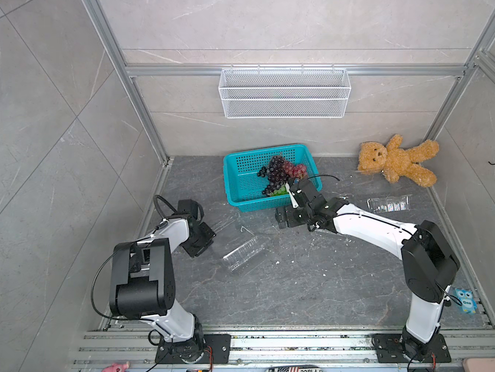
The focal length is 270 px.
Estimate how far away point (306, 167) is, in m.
1.091
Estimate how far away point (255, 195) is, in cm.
109.0
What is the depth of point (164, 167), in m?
1.265
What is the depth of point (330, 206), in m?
0.666
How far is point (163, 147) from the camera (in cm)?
121.3
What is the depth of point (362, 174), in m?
1.164
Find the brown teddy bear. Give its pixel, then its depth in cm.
(374, 158), 111.3 cm
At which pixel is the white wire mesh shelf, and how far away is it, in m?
(328, 96), 0.901 m
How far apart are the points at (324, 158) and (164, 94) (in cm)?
71.5
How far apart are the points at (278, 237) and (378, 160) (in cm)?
51.7
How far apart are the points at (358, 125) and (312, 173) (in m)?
0.308
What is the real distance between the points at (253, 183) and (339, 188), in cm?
36.1
